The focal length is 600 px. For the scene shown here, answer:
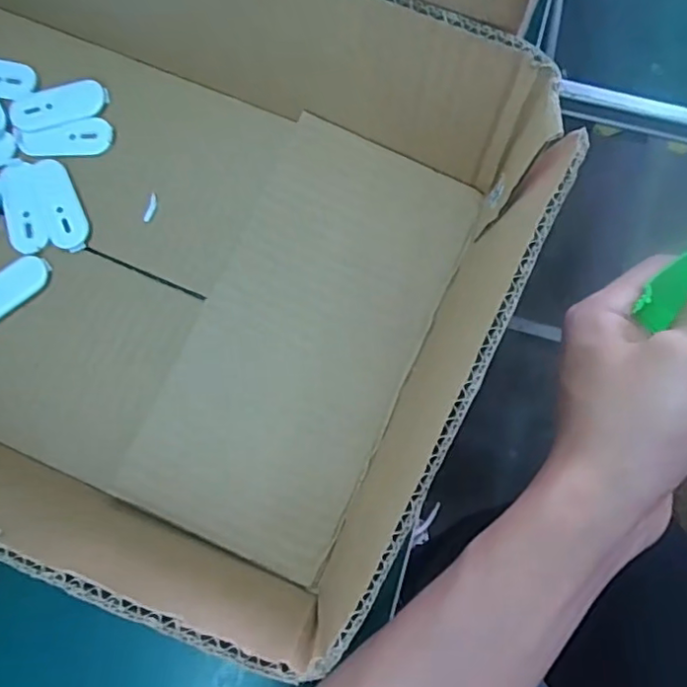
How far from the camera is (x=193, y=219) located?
0.289 meters

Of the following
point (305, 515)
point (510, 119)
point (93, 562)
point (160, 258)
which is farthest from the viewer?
point (160, 258)

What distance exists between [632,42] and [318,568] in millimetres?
341

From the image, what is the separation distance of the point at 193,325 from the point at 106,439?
6.2 cm

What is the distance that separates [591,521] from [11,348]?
0.268m

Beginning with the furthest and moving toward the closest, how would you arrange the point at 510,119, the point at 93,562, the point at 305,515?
the point at 305,515 > the point at 510,119 > the point at 93,562

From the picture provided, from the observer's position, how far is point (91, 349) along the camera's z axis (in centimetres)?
27.7

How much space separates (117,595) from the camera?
17.9 centimetres

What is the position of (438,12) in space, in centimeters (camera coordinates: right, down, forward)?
(3.4, -11.8, 21.1)

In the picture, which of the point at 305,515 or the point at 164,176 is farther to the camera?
the point at 164,176

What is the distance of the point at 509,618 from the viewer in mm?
213

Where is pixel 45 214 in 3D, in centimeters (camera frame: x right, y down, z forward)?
(-14.8, -6.4, 29.9)

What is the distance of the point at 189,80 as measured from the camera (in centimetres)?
30.5

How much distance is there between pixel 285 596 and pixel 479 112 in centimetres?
20.4

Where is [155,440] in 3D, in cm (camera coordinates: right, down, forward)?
(-8.2, 4.2, 26.2)

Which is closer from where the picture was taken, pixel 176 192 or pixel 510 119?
pixel 510 119

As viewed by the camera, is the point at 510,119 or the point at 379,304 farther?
the point at 379,304

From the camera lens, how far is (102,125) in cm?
30.5

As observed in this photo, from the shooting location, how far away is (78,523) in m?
0.227

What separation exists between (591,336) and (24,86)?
0.305 metres

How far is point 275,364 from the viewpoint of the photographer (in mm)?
267

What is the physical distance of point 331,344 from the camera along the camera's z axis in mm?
270

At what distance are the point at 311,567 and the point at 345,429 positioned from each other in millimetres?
60
